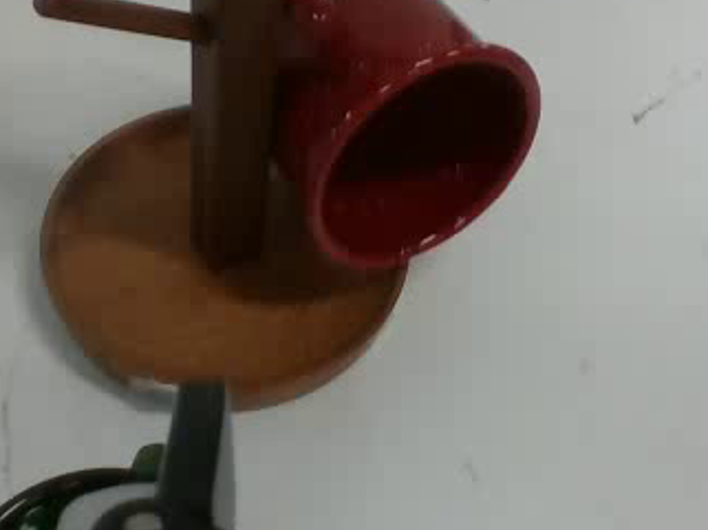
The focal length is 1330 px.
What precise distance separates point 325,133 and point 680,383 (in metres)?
0.192

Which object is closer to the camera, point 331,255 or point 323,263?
point 331,255

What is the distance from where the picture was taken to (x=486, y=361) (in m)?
0.535

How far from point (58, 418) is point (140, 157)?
119 mm

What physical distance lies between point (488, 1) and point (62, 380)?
0.963 ft

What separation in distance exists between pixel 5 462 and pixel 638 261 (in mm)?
274

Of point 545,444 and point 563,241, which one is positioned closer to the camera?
point 545,444

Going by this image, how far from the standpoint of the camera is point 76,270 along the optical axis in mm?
519

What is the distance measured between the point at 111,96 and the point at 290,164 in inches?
6.23

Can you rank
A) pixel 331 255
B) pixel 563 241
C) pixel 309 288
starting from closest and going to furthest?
pixel 331 255 → pixel 309 288 → pixel 563 241

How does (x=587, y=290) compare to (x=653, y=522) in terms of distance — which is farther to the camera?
(x=587, y=290)

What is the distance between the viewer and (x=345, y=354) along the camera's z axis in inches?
19.84

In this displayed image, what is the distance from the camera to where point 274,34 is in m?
0.436

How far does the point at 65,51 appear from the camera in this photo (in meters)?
0.610

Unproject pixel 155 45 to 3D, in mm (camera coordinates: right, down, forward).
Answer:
(-93, -103, 620)

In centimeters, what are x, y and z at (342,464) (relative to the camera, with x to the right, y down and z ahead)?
(-0.4, 7.5, 49.9)

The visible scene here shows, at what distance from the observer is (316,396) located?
1.691ft

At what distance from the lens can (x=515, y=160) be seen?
19.84 inches

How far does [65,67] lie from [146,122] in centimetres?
7.0

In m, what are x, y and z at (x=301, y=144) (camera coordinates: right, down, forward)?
(-0.018, -0.042, 0.460)

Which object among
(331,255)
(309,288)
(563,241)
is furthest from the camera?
(563,241)

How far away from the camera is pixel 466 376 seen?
1.738 ft

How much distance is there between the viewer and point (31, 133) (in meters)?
0.579
